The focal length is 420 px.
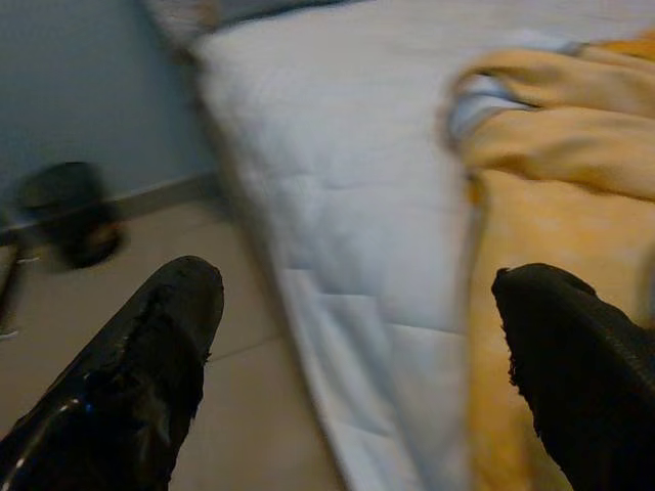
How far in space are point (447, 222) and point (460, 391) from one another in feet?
0.433

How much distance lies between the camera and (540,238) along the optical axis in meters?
0.237

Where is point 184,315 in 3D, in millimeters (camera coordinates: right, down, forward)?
(-27, 14, 79)

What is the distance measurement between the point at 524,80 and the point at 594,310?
32.1 cm

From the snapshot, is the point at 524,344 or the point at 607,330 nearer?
the point at 607,330

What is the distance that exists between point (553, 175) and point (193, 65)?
0.992m

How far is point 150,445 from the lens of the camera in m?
0.064

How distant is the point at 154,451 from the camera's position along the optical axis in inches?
2.53

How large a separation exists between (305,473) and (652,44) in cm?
83.3

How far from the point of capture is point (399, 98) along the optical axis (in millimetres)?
514

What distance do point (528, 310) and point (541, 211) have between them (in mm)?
188

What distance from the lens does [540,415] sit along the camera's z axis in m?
0.083

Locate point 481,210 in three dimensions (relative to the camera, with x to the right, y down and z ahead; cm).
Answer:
(10.6, -2.1, 27.9)

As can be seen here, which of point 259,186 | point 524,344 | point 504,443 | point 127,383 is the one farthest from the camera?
point 259,186

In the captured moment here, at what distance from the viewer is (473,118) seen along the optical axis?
0.338m

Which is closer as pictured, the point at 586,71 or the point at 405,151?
the point at 586,71

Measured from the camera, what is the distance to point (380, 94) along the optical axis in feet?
1.756

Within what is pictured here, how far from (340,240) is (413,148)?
4.91 inches

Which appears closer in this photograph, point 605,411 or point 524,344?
point 605,411

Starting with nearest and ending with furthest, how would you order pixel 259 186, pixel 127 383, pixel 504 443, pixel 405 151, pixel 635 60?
pixel 127 383
pixel 504 443
pixel 635 60
pixel 405 151
pixel 259 186

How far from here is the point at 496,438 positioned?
198 millimetres

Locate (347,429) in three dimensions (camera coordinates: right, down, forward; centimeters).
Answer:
(1.8, 14.9, 32.9)

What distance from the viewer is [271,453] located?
2.650 feet
